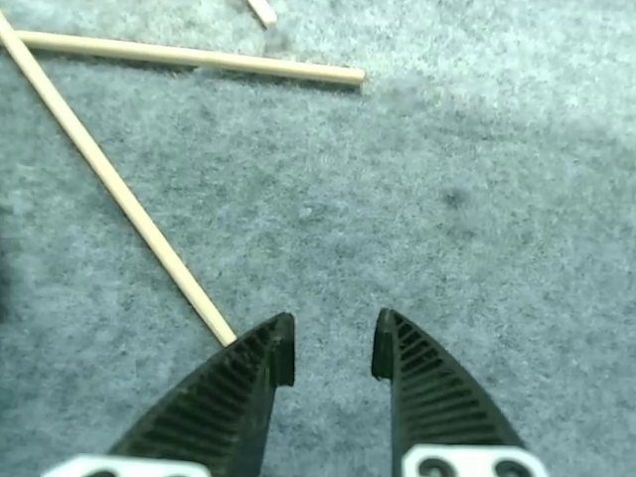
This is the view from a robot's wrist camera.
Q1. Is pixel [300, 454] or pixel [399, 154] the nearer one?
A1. For pixel [300, 454] versus pixel [399, 154], closer to the camera is pixel [300, 454].

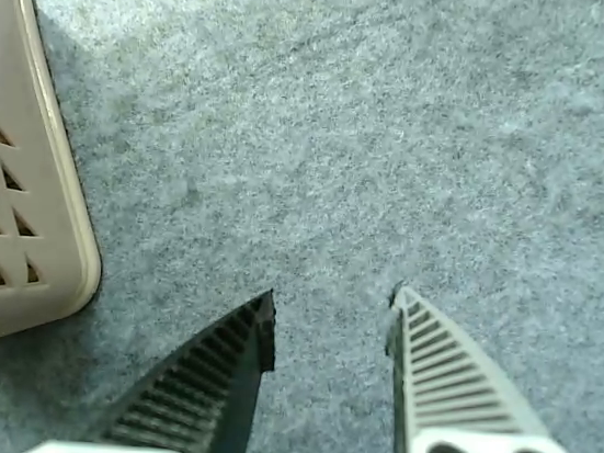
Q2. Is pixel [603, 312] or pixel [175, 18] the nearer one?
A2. For pixel [603, 312] versus pixel [175, 18], closer to the camera is pixel [603, 312].

